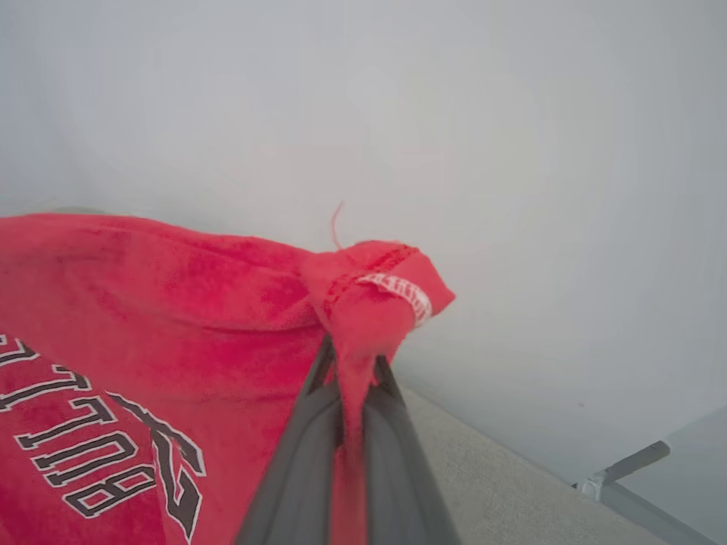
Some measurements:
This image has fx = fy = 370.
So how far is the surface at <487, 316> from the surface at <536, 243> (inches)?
4.7 in
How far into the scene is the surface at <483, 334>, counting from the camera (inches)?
19.3 in
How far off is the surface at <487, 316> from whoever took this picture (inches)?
19.2 in
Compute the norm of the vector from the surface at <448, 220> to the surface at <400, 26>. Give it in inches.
8.3 in
